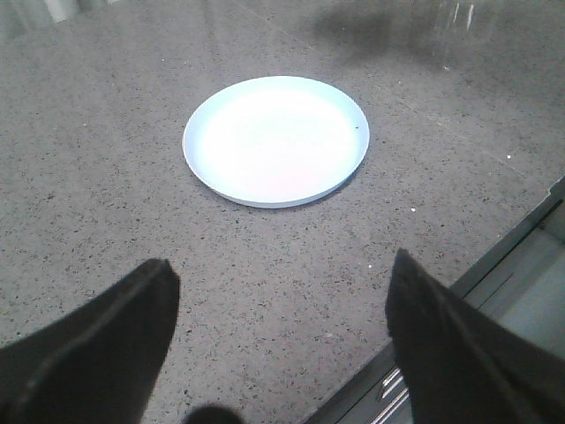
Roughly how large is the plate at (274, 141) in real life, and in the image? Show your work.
Real size ≈ 18.2 cm
Edges: (183, 142), (368, 142)
Size in pixels = 368 − 183 = 185 px
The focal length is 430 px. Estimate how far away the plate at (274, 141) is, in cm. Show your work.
Depth = focal length × real size / size in pixels = 430 × 18.2 / 185 = 42.3 cm
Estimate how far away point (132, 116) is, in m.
0.491
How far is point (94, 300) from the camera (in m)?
0.086
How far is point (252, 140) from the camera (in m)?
0.446
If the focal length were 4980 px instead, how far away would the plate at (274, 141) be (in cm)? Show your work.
Depth = focal length × real size / size in pixels = 4980 × 18.2 / 185 = 489.9 cm
